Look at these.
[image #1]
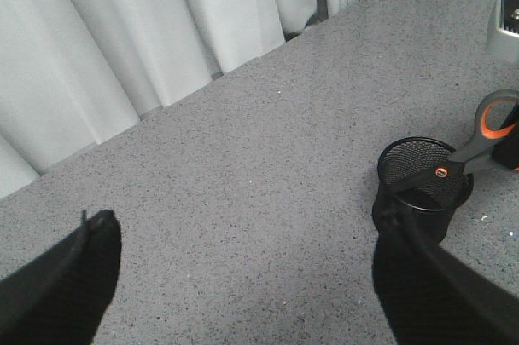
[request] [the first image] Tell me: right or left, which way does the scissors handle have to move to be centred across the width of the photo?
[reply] left
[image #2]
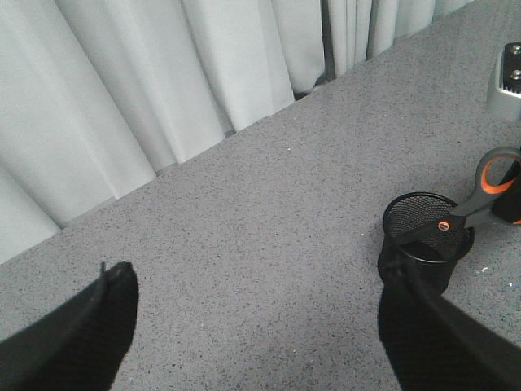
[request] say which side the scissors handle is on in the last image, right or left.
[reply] right
